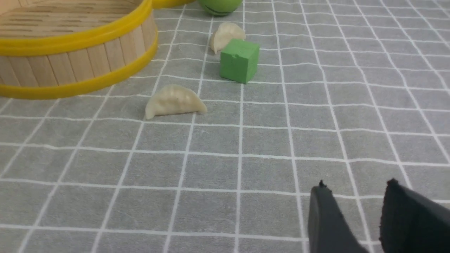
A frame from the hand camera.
viewer distance to the green cube ... 350 mm
the green cube breadth ... 45 mm
